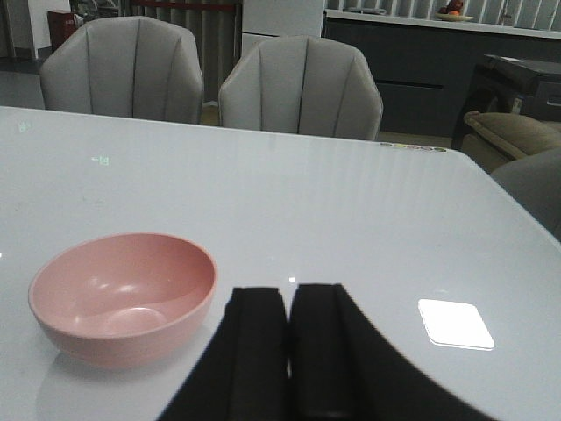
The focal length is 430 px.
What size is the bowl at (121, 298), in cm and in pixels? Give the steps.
Physical span ~ 12.4 cm
Edges: (29, 300), (210, 300)
Span in the image = 210 - 29 = 181 px
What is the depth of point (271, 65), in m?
1.314
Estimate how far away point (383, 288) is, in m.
0.450
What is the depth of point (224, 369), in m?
0.078
